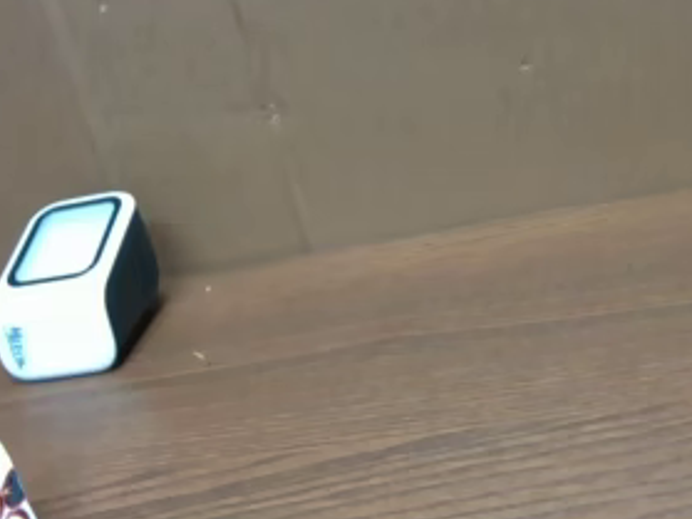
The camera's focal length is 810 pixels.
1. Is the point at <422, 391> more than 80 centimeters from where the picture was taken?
no
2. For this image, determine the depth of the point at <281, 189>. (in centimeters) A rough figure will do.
Looks like 64 centimeters.
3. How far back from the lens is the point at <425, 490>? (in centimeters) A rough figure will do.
Looks like 38 centimeters.
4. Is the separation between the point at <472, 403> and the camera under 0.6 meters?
yes
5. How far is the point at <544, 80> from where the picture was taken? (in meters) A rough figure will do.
It's 0.57 meters away.
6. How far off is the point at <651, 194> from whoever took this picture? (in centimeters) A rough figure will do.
The depth is 59 centimeters.
